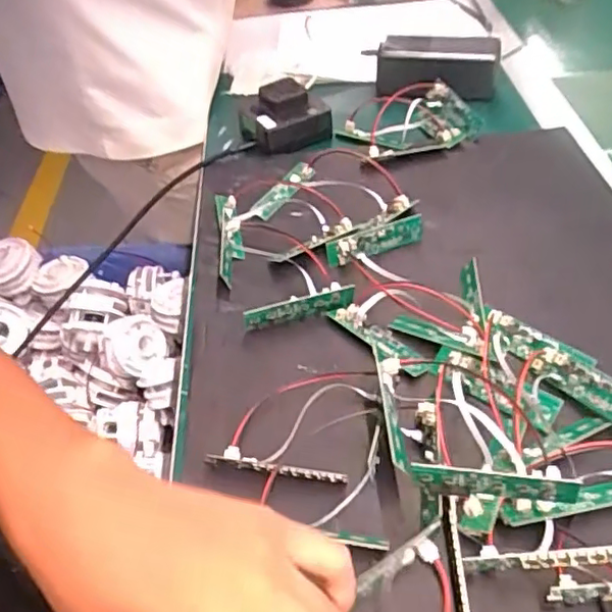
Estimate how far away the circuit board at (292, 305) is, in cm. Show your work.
Opposite edges: (243, 321), (354, 293)
True size ≈ 8.2 cm
Size in pixels = √((354 - 243)² + (321 - 293)²) = 114 px
Focal length ≈ 630 px
Distance = focal length · true size / size in pixels = 630 · 8.2 / 114 = 45.3 cm
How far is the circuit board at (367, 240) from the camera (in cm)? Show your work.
Opposite edges: (326, 257), (422, 225)
True size ≈ 7.9 cm
Size in pixels = √((422 - 326)² + (257 - 225)²) = 101 px
Distance = focal length · true size / size in pixels = 630 · 7.9 / 101 = 49.3 cm
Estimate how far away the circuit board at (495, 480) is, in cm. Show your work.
Opposite edges: (410, 476), (578, 495)
True size ≈ 8.6 cm
Size in pixels = √((578 - 410)² + (495 - 476)²) = 169 px
Distance = focal length · true size / size in pixels = 630 · 8.6 / 169 = 32.1 cm
